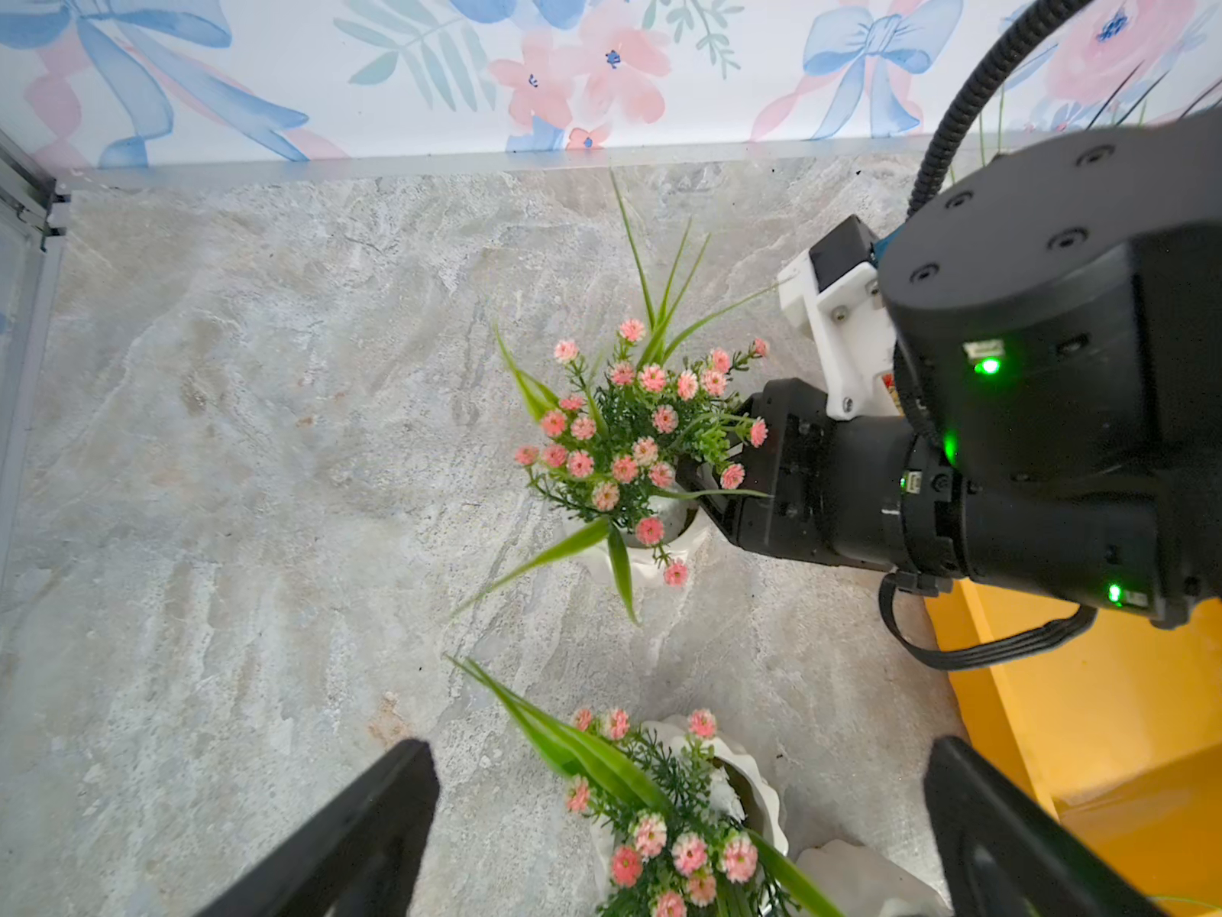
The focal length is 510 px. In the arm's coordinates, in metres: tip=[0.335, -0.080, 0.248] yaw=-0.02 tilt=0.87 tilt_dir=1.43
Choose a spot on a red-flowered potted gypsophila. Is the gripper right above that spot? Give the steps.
Red-flowered potted gypsophila: at (655, 781)
Going straight down, the gripper lands at: (628, 712)
Error right in the picture ≈ 0.005 m
Error up in the picture ≈ -0.018 m
Picture right, in the arm's axes = (cos(yaw), sin(yaw)) = (cos(-0.02), sin(-0.02)) = (1.000, -0.020)
Picture up, in the arm's axes = (-sin(yaw), cos(yaw)) = (0.020, 1.000)
Move = error right × picture right + error up × picture up = 0.005 × (1.000, -0.020) + (-0.018) × (0.020, 1.000) = (0.005, -0.018) m
New position = tip + move = (0.335, -0.080) + (0.005, -0.018) = (0.340, -0.098) m
Length of the move = √(0.005² + (-0.018)²) = 0.019 m
Lined up (within 0.02 m)? 0.019 < 0.02, so yes
